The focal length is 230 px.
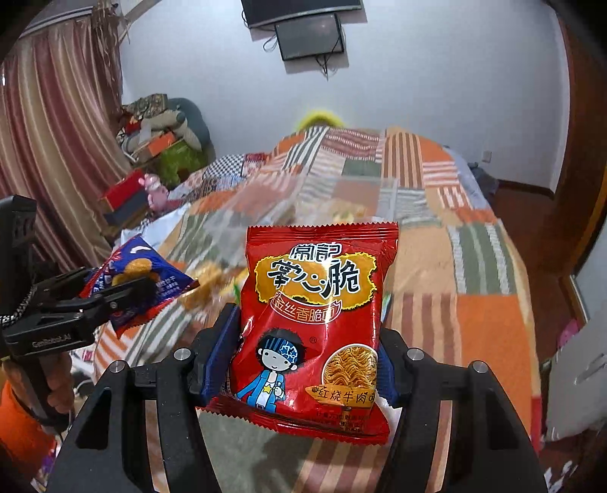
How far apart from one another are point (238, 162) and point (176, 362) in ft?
3.738

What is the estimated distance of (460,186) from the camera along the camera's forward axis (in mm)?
483

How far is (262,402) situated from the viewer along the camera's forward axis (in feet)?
0.258

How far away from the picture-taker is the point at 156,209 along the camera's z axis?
1018 millimetres

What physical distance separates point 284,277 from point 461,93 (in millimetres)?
1737

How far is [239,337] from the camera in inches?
3.91

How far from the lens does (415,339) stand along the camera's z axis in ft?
0.665

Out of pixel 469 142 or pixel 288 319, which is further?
pixel 469 142

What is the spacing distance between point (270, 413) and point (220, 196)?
0.489 meters

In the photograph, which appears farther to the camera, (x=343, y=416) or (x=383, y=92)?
(x=383, y=92)

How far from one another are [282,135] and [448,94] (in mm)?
1223

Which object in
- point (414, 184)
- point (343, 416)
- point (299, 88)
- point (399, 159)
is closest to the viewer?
point (343, 416)

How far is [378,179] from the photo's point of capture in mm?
582

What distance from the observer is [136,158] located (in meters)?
1.359

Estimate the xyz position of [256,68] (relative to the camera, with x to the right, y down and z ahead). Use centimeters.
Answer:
(-27.2, -124.1, 121.4)

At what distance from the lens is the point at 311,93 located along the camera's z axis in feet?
4.238

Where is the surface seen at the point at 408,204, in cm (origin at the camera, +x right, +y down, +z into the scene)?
(26.2, -11.1, 50.2)
